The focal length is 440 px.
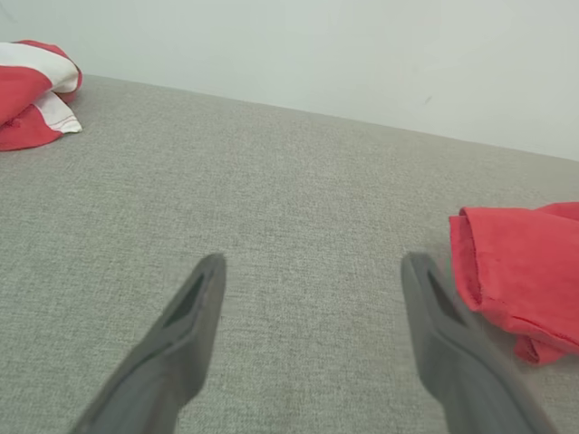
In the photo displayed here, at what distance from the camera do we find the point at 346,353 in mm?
210

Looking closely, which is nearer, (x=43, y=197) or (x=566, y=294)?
(x=566, y=294)

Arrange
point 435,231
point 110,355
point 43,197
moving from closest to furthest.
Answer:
1. point 110,355
2. point 43,197
3. point 435,231

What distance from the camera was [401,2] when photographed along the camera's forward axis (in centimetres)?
61.0

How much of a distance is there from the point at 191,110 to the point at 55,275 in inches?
9.48

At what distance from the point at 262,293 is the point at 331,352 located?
0.05 meters

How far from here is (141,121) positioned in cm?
37.9

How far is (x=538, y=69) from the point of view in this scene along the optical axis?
65.2cm

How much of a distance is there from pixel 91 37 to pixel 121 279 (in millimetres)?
519

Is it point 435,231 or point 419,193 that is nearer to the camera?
point 435,231

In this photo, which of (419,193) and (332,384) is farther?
(419,193)

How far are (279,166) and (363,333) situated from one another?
0.539 feet

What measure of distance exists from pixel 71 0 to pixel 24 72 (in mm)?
344

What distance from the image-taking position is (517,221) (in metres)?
0.24

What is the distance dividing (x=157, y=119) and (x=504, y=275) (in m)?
0.30

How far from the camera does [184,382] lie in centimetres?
8.2

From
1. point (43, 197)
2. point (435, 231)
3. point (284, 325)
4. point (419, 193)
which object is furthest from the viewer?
point (419, 193)

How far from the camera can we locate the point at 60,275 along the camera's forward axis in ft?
0.73

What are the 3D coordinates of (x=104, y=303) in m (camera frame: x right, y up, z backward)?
(-0.088, -0.042, -0.214)

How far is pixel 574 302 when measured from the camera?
0.23 meters

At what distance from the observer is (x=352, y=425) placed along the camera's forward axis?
0.606ft

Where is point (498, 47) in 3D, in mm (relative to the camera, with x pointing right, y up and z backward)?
(303, 244, -639)

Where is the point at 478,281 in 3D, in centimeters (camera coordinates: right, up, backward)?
(9.6, -3.3, -21.7)
